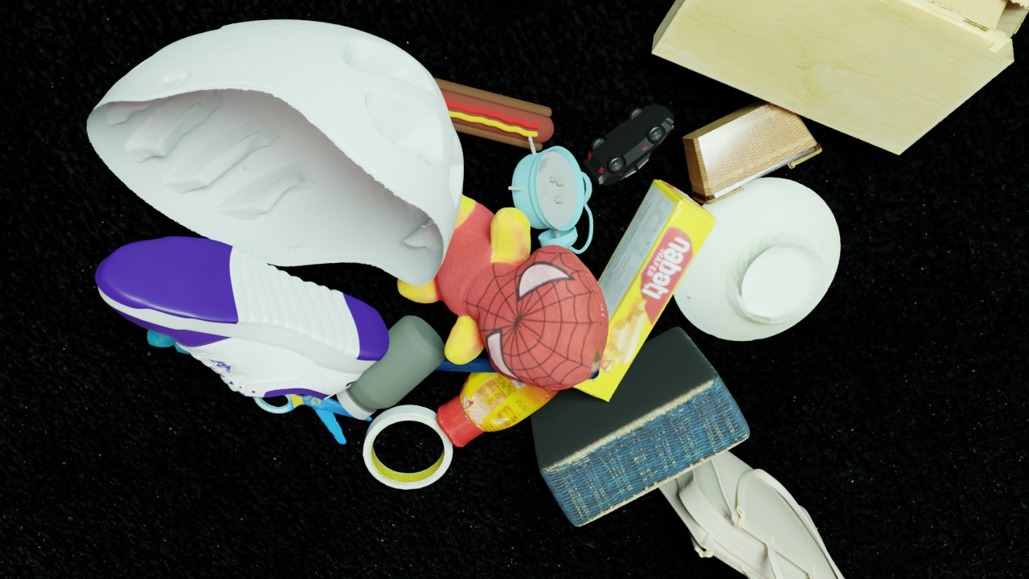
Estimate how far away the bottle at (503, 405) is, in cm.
75.6
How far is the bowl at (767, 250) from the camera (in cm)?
72.2
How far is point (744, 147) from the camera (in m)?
0.653
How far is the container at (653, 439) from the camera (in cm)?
72.3
